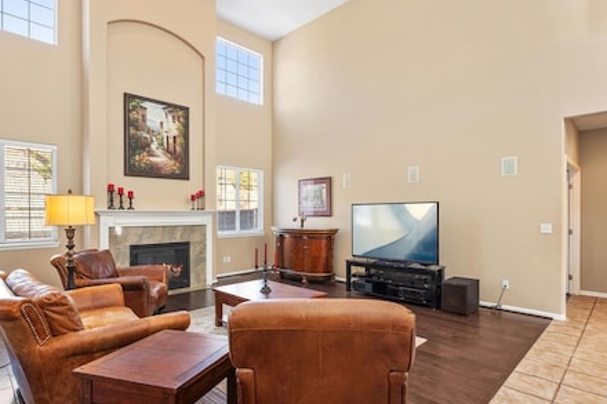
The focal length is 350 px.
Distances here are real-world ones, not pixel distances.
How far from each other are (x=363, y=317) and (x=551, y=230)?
12.4 ft

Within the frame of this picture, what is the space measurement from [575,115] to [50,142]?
6802 millimetres

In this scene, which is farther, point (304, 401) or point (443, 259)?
point (443, 259)

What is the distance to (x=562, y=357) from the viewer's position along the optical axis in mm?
2838

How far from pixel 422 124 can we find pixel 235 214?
13.2ft

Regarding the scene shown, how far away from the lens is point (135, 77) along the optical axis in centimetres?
565

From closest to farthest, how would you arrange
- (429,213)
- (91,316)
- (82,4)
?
1. (91,316)
2. (429,213)
3. (82,4)

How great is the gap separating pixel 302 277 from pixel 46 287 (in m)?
4.27

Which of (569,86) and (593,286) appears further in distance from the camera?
(593,286)

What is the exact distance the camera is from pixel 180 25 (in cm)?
604

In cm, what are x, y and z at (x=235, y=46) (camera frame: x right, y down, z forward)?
(-134, -315, 730)

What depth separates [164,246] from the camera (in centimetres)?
571

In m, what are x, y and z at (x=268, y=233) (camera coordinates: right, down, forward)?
(-0.71, 0.70, 7.56)

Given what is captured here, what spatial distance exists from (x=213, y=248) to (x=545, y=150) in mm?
5177

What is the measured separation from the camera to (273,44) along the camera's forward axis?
782 centimetres

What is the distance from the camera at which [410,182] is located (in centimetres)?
529

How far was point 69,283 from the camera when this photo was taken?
354 centimetres

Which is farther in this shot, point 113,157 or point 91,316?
point 113,157

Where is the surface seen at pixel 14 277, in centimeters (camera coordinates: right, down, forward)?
(-202, 54, 260)

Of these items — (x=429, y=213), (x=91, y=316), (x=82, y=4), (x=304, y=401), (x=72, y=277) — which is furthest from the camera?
(x=82, y=4)

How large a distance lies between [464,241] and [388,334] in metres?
3.91

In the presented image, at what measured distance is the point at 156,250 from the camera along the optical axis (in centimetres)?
563

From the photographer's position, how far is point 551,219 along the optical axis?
3922 millimetres
